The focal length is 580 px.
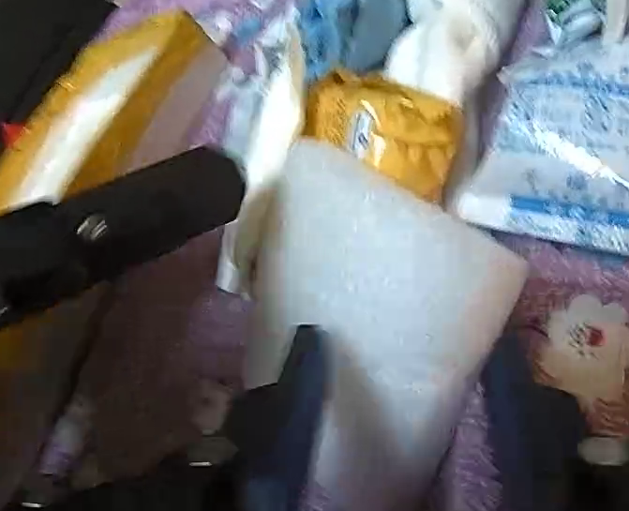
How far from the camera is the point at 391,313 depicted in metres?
0.114

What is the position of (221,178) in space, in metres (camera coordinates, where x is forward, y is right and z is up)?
(0.127, -0.021, 0.017)

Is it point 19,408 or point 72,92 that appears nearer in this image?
point 19,408

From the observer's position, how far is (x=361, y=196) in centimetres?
12.1

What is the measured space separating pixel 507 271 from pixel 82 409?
0.199 meters

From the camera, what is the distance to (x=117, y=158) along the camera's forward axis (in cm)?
25.6

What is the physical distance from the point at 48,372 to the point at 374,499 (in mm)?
171

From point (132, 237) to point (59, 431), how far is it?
0.541 ft

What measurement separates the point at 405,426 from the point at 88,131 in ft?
1.138

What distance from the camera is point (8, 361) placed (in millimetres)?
216

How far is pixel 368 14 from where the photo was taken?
176 mm

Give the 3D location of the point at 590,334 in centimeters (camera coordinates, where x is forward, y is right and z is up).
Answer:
(12.0, 6.2, -1.9)

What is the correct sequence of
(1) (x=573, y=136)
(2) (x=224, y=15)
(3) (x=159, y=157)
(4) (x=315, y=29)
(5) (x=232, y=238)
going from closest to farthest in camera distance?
(1) (x=573, y=136)
(5) (x=232, y=238)
(4) (x=315, y=29)
(3) (x=159, y=157)
(2) (x=224, y=15)

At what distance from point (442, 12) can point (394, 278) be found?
3.85 inches

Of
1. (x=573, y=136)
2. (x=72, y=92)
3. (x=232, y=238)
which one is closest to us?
(x=573, y=136)

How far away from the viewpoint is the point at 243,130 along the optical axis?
0.822ft

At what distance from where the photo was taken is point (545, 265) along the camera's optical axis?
13.5 centimetres

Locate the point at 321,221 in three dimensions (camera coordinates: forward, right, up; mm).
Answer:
(126, 1, 7)

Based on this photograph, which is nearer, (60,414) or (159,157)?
(60,414)

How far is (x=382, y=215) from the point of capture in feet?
0.382

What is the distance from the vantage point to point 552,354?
0.123m

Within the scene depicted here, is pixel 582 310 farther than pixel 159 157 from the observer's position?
No

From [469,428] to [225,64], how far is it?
9.62 inches
